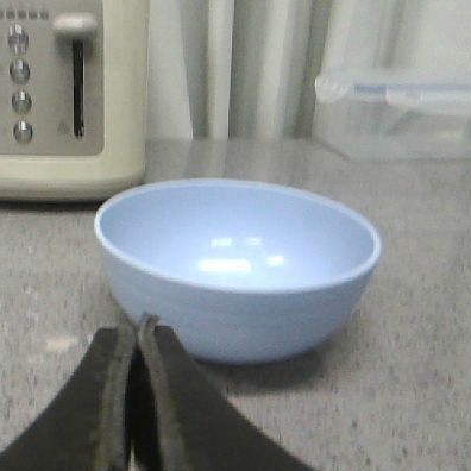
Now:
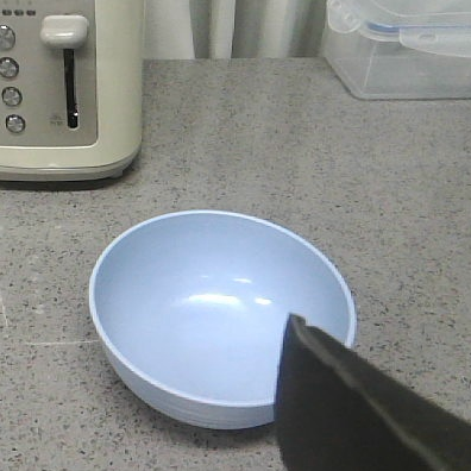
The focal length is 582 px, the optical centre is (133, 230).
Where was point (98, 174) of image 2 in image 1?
[102, 192]
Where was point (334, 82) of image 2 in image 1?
[329, 152]
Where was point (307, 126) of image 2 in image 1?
[307, 176]
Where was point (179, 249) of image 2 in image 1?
[187, 221]
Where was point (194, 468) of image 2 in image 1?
hidden
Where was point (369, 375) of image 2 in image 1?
on the gripper
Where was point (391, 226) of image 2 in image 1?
[405, 236]
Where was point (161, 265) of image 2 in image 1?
[168, 237]
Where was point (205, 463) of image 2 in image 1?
hidden
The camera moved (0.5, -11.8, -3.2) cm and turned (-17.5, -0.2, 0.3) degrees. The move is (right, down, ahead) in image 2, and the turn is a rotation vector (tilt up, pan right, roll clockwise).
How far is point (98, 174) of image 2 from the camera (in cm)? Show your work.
In image 1: (102, 192)
Lens distortion: small
Without the rotation = (102, 192) rotated by (17.5, 0.2, -0.3) degrees = (101, 4)
Parallax in y = 4 - 174 = -170 px
Pixels from centre = 4 - 230 = -226 px
Depth = (focal length * move down - pixels from centre * move ahead) / parallax = (582 * (-11.8) - (-226) * (-3.2)) / (-170) = (-6867.6 - 723.2) / (-170) = -7590.8 / (-170) = 44.7 cm
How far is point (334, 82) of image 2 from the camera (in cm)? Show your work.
In image 1: (329, 152)
Lens distortion: small
Without the rotation = (329, 152) rotated by (17.5, 0.2, -0.3) degrees = (349, -44)
Parallax in y = -44 - 82 = -126 px
Pixels from centre = -44 - 230 = -274 px
Depth = (focal length * move down - pixels from centre * move ahead) / parallax = (582 * (-11.8) - (-274) * (-3.2)) / (-126) = (-6867.6 - 876.8) / (-126) = -7744.4 / (-126) = 61.5 cm
